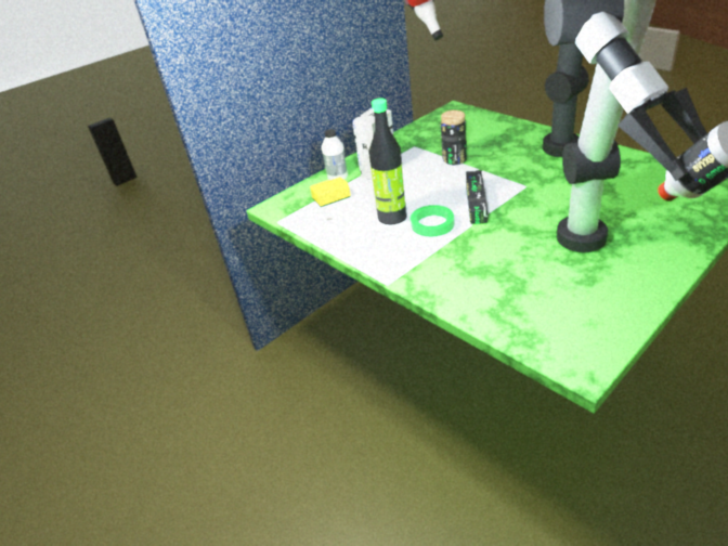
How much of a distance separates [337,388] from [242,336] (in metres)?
0.466

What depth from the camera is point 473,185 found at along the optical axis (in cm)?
146.5

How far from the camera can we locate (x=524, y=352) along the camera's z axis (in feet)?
3.474

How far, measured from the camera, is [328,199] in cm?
154.3

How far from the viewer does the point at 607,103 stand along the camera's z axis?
103.3 centimetres

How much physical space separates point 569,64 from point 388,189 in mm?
578

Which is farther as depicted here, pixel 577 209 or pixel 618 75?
pixel 577 209

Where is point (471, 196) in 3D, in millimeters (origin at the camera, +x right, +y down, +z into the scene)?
(265, -188, 1426)

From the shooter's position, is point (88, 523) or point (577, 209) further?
point (88, 523)

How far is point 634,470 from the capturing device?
1549 mm

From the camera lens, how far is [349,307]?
87.98 inches

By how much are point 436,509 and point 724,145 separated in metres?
1.172

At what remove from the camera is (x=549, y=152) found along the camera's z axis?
5.283 feet

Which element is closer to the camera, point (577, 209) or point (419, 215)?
point (577, 209)

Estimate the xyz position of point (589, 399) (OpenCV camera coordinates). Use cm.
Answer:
(37.8, 21.1, 95.9)

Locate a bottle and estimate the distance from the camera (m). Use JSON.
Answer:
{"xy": [334, 156], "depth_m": 1.605}

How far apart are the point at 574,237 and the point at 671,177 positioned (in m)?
0.448

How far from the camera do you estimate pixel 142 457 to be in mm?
1816

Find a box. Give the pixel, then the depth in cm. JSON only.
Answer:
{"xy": [476, 197], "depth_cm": 142.0}
